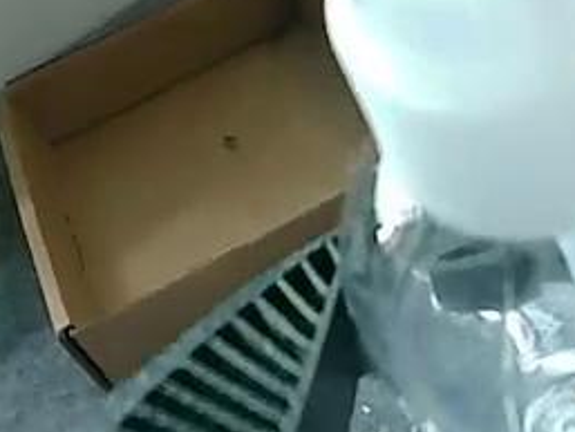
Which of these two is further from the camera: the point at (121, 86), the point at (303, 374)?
The point at (121, 86).

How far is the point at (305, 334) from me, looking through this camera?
0.113 m.

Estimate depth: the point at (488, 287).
0.103 m.

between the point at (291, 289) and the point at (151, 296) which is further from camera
The point at (151, 296).

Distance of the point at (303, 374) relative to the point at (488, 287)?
0.021 m.

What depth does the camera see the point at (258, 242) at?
0.382 m.

